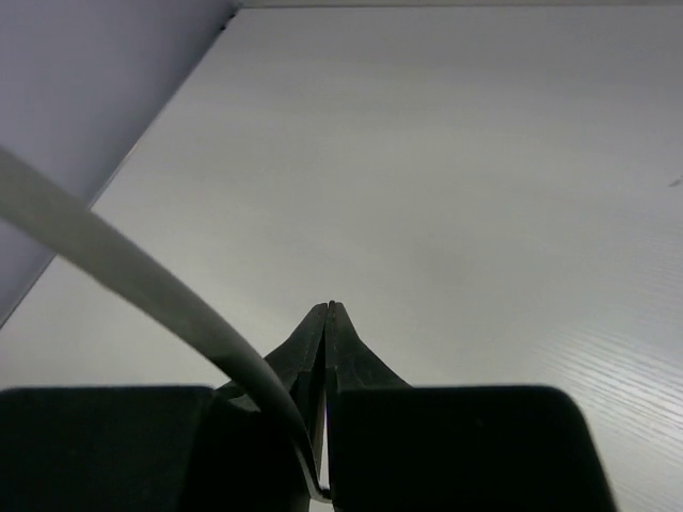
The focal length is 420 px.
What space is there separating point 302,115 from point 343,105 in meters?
0.05

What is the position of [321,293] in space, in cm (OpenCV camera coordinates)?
(-2.0, 3.2, 38.4)

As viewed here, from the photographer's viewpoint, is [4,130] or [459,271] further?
[4,130]

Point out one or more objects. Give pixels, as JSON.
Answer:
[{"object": "cord", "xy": [140, 280]}]

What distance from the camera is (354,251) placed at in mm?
390

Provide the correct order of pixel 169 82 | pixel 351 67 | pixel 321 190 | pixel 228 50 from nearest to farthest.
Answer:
pixel 321 190 → pixel 351 67 → pixel 228 50 → pixel 169 82

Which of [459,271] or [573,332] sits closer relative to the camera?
[573,332]

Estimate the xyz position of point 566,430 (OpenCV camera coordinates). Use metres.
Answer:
(0.017, 0.013, 0.031)

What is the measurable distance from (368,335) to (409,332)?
3.4cm

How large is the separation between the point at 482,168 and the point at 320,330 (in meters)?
0.31

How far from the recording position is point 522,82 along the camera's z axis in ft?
1.33

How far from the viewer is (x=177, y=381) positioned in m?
0.40

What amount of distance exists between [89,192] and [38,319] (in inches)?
9.03

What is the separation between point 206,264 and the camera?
0.46m

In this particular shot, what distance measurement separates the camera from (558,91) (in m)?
0.39

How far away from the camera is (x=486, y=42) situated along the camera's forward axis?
44.9cm

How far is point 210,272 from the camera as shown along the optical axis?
1.471 feet

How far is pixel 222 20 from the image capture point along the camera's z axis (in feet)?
2.48
